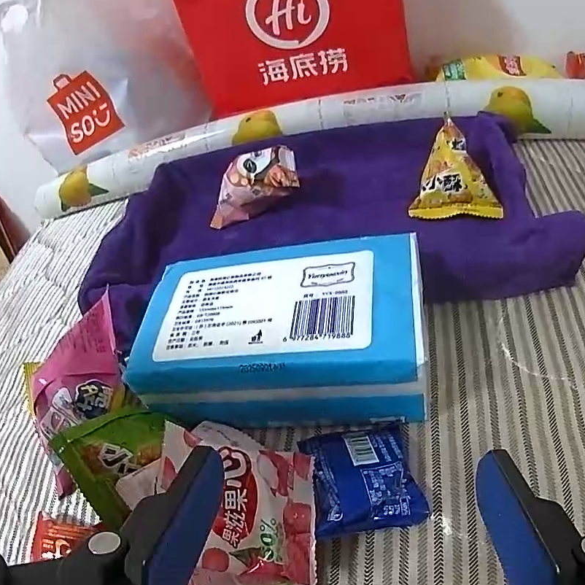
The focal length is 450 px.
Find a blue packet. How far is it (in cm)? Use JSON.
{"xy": [366, 489], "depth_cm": 18.9}
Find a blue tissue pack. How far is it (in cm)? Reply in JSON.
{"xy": [305, 334], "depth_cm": 20.6}
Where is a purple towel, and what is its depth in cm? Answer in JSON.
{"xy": [358, 173], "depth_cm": 39.3}
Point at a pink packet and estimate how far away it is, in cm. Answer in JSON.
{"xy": [78, 384], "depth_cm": 22.6}
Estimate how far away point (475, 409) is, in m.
0.230
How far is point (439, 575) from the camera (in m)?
0.180
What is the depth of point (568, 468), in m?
0.198
